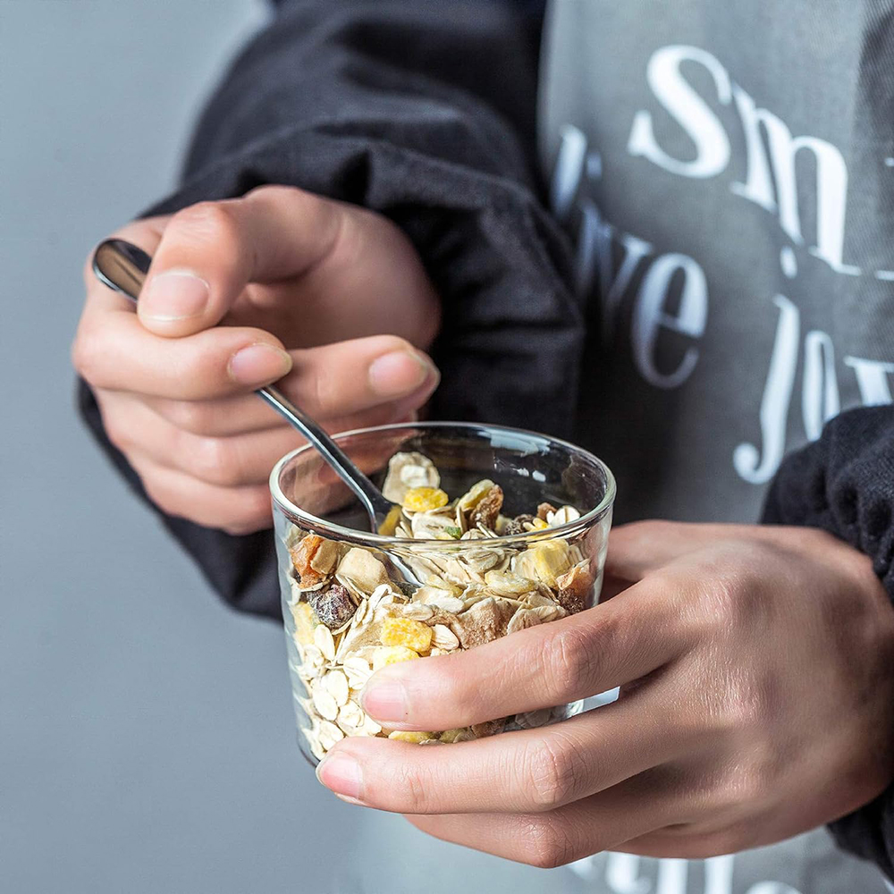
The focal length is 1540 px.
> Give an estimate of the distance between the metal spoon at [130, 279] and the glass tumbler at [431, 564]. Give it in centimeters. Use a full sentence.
Measured point to point, the metal spoon at [130, 279] and the glass tumbler at [431, 564] are 16.1 cm apart.
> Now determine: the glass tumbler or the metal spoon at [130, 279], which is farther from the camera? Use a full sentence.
Of the pair the glass tumbler and the metal spoon at [130, 279], the one farther out is the metal spoon.
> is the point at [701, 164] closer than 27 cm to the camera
no
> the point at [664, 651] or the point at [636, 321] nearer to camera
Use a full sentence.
Comparing the point at [664, 651] and the point at [636, 321], the smaller distance from the camera belongs to the point at [664, 651].
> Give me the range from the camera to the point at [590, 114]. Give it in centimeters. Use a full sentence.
The point at [590, 114] sits 61.8 cm from the camera.
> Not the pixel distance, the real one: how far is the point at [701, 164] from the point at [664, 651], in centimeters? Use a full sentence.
Measured point to point, the point at [701, 164] and the point at [664, 651] are 25.1 cm apart.
